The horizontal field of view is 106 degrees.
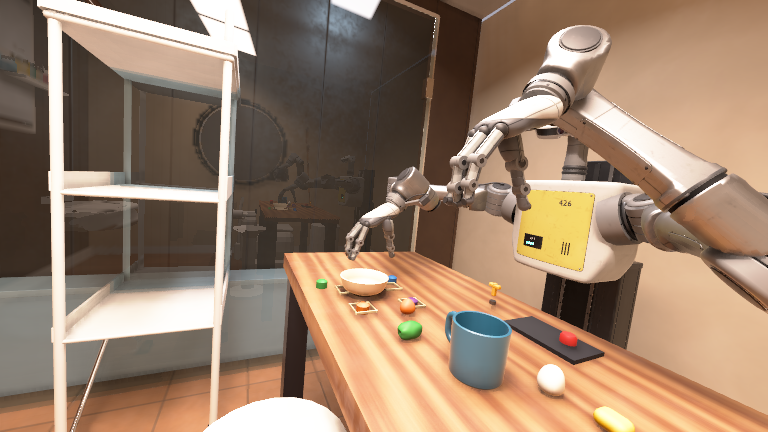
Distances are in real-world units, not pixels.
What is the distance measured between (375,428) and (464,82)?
8.204 ft

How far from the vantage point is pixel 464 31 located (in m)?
2.29

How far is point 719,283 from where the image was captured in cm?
115.1

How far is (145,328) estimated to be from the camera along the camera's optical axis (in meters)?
1.04

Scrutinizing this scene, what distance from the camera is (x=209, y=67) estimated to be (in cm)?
109.3

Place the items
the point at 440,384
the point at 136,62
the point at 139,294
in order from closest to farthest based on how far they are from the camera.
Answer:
the point at 440,384
the point at 136,62
the point at 139,294

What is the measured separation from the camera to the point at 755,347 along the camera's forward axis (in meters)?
1.06

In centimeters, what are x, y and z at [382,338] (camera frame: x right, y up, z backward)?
(-0.3, -21.8, -51.7)

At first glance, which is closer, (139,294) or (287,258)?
(287,258)

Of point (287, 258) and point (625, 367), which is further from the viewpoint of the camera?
point (287, 258)

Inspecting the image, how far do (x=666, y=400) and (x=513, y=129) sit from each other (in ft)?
1.49

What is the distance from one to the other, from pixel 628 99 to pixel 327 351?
182.4 centimetres

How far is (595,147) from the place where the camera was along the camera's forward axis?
0.43 metres

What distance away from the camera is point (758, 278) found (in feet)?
1.02

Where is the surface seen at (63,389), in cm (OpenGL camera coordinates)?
(-104.2, -56.4, -94.6)

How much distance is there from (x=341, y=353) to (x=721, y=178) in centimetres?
53.8

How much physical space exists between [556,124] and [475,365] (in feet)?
1.30

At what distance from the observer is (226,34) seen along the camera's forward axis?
1.01m

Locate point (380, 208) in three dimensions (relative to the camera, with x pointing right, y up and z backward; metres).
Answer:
(-0.010, 0.021, -0.797)

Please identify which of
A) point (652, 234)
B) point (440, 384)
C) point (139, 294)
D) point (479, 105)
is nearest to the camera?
point (440, 384)

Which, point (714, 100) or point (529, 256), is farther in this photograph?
point (714, 100)

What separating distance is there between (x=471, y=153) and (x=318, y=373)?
1.66 meters

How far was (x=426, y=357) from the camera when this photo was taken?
0.47 meters
